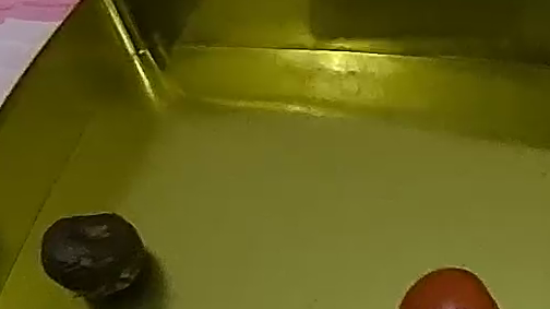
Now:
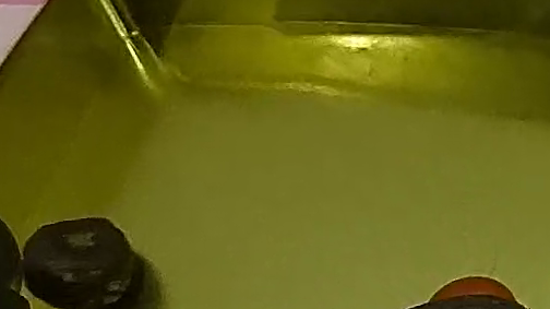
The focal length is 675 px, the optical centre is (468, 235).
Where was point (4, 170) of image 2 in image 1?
[16, 176]
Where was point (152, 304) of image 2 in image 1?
[157, 294]
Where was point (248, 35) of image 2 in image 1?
[245, 57]
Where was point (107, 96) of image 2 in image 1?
[113, 109]
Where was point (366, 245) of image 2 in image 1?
[352, 244]
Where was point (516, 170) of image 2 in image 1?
[486, 181]
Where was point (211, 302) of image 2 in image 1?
[212, 294]
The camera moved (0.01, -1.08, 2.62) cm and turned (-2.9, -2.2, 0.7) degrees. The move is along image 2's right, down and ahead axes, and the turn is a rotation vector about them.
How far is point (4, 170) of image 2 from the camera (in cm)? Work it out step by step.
Same point in image 1: (16, 176)
Lens distortion: too large to triangulate
Depth ≈ 20.5 cm
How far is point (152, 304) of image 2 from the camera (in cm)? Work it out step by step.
Same point in image 1: (157, 294)
Lens distortion: too large to triangulate
Depth ≈ 19.9 cm
